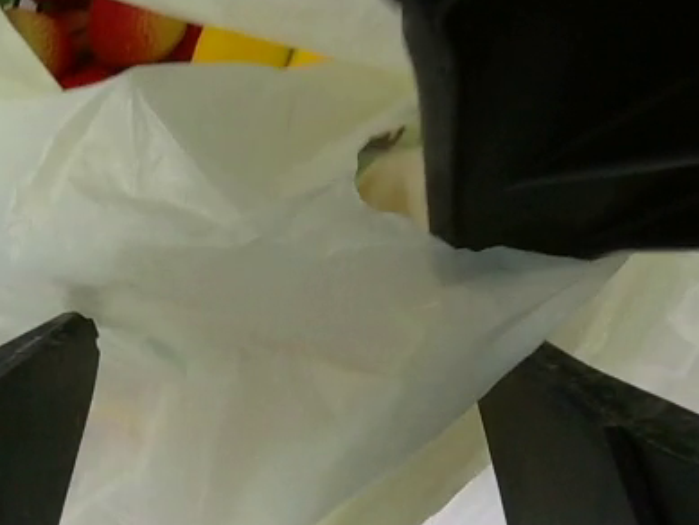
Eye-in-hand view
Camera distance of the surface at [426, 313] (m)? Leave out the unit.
0.116

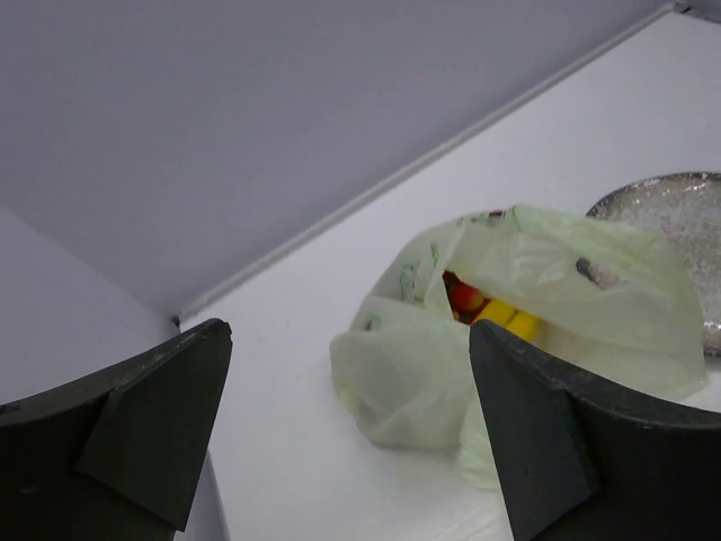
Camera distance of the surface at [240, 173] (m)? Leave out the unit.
0.696

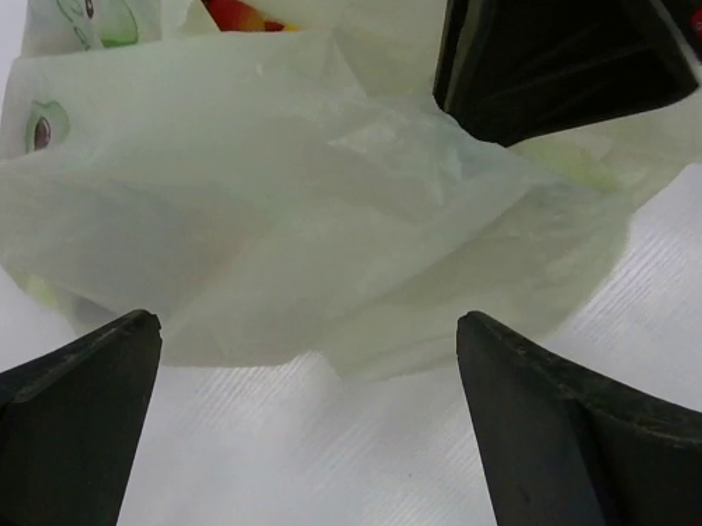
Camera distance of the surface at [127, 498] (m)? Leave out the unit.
0.350

